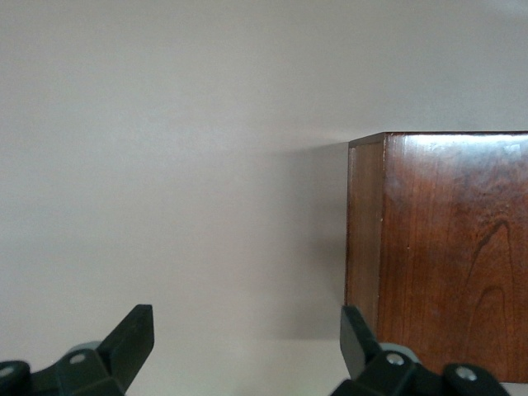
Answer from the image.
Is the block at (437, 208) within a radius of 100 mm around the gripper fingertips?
no

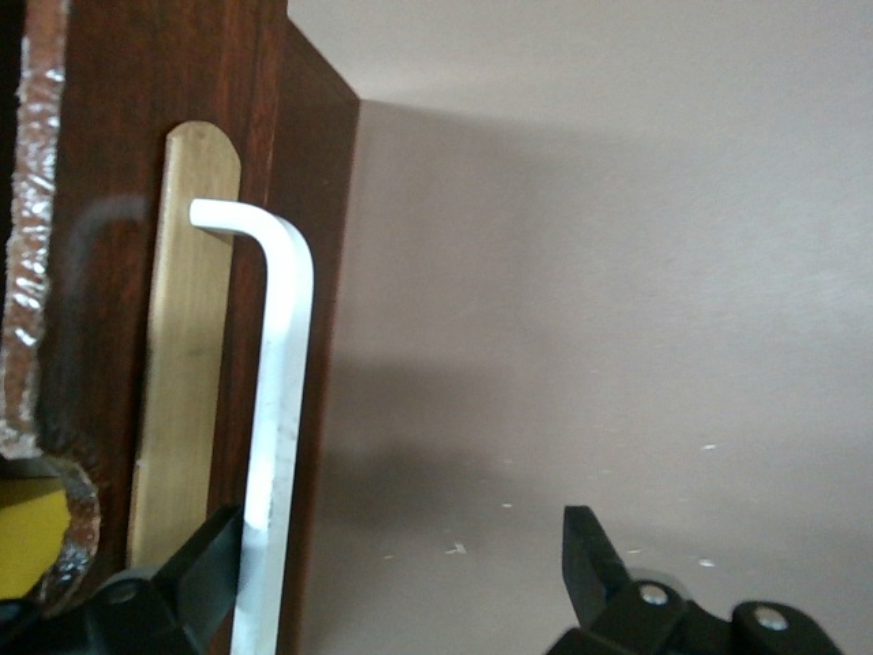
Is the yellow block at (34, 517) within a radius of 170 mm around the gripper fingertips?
yes

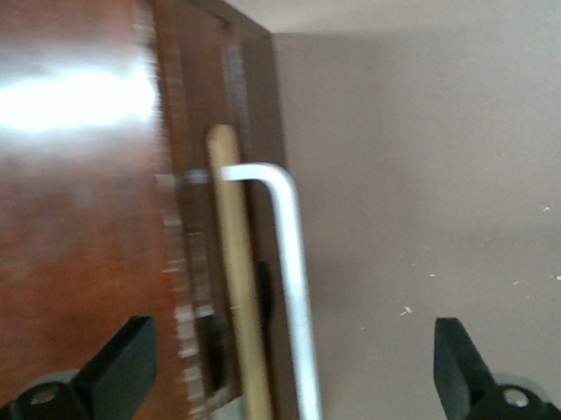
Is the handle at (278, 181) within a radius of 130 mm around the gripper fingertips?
yes

